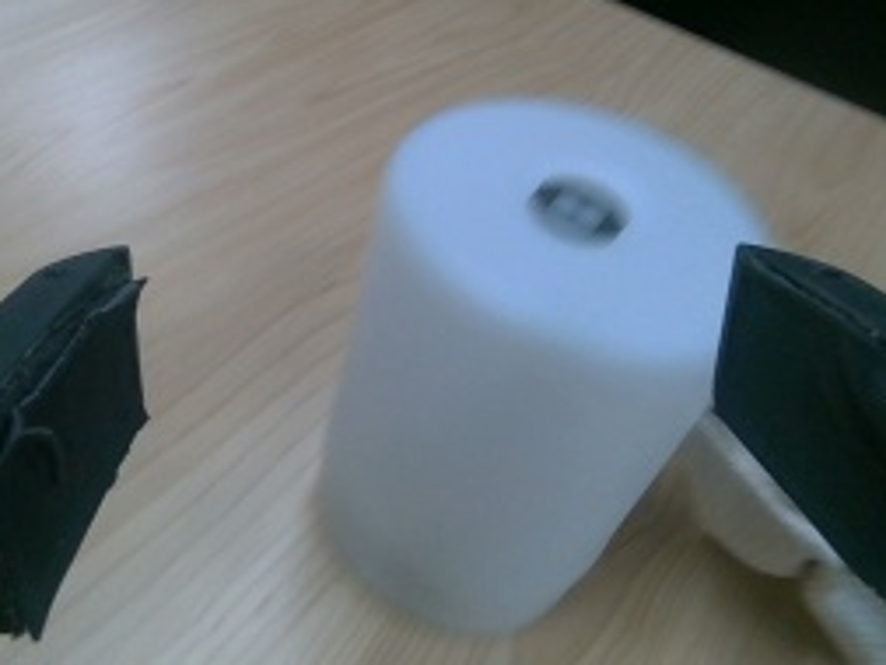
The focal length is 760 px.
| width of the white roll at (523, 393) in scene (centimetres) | 7 |
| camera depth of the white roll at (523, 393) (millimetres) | 143 |
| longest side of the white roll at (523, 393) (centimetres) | 14 |
